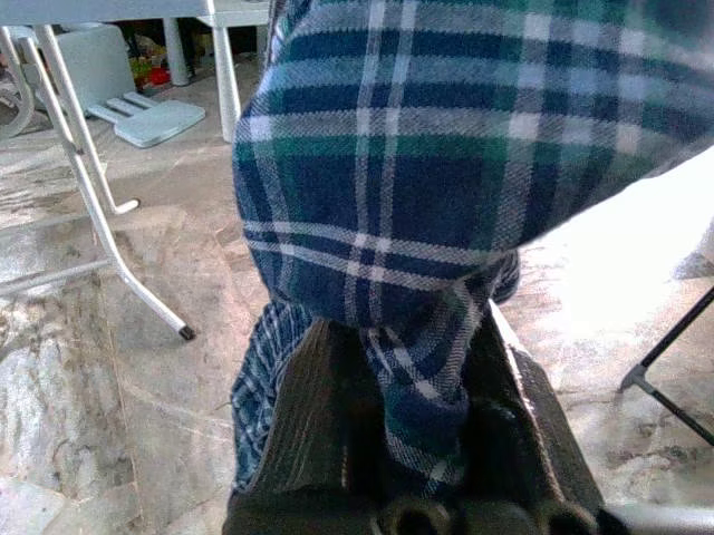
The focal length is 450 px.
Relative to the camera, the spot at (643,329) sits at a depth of 1.17 m.
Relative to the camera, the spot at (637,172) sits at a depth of 0.06 m.
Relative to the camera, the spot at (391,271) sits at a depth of 0.06 m.
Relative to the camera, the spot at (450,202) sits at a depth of 0.06 m.
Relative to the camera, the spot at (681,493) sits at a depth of 0.85 m.
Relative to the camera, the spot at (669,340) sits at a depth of 0.95 m.
